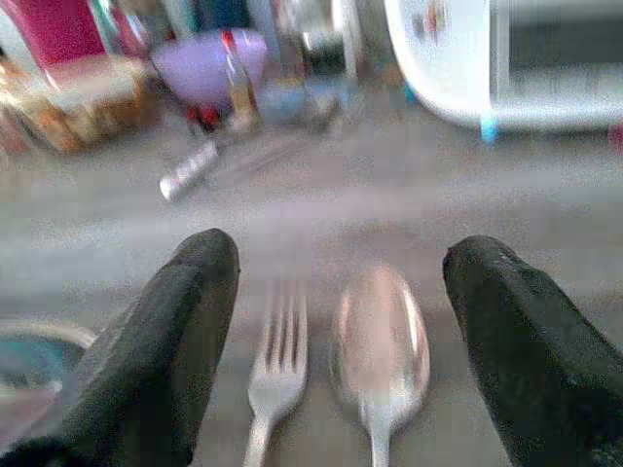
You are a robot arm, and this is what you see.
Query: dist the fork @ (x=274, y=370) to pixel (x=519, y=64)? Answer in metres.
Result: approx 0.291 m
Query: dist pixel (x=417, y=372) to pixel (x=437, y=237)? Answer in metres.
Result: approx 0.094 m
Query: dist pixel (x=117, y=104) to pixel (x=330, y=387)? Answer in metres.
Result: approx 0.392 m
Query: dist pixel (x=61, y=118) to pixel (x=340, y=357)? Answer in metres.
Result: approx 0.392 m
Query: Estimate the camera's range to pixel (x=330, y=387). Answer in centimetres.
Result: Maybe 15.8 cm.
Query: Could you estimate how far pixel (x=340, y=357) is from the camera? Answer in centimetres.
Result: Roughly 16.9 cm.
